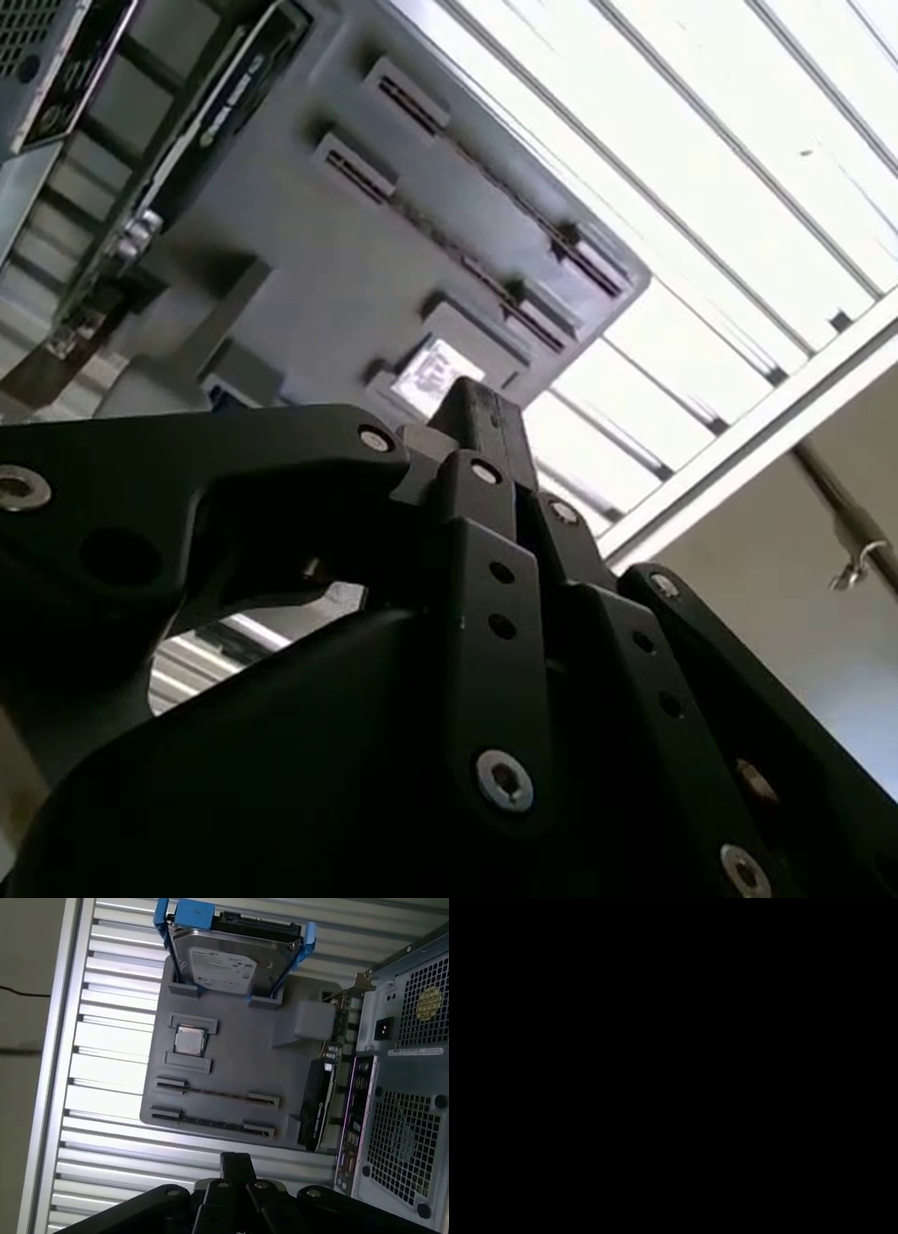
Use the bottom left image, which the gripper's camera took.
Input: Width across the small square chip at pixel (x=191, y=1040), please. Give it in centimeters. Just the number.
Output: 3.5
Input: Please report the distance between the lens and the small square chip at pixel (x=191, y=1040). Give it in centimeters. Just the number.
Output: 36.4
